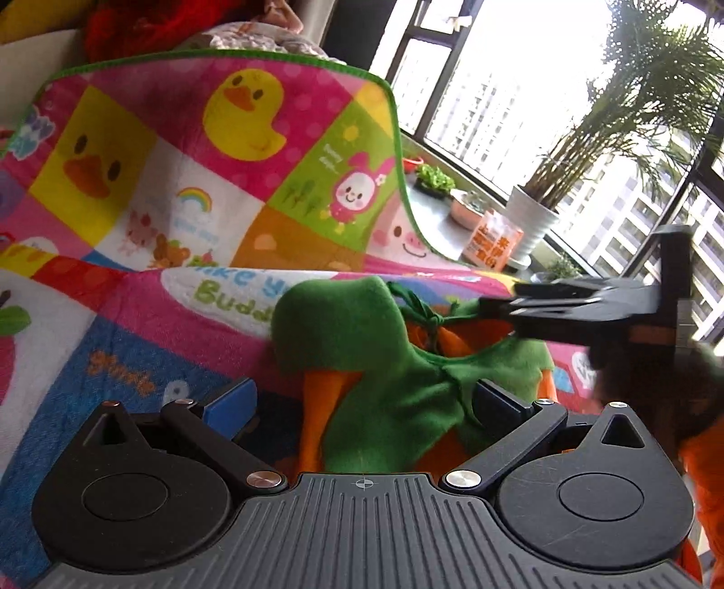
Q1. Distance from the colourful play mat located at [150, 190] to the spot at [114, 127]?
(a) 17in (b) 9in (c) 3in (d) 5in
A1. (d)

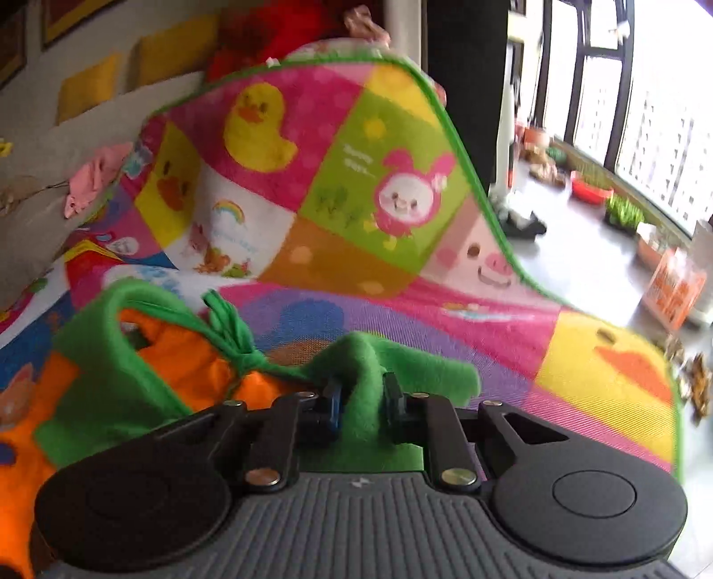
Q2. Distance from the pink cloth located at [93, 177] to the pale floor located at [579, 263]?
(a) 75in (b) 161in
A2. (a)

